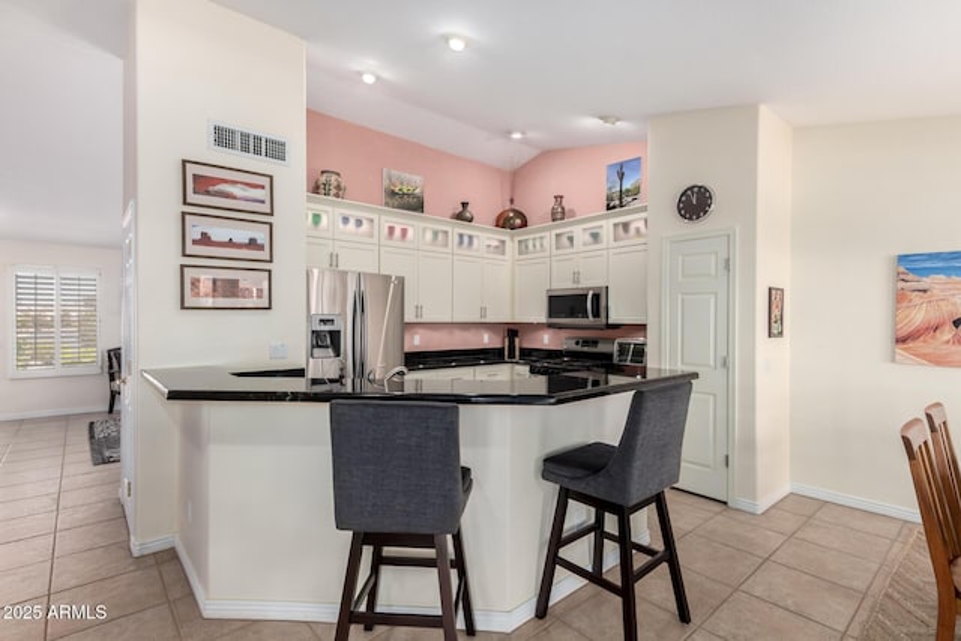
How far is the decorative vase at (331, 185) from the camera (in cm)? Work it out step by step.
Edges: (312, 188), (346, 188)
Real size ≈ 29.4 cm
Apparent size = 346 − 312 = 34 px
Focal length ≈ 480 px
Depth = focal length × real size ÷ apparent size = 480 × 29.4 ÷ 34 = 415.1 cm
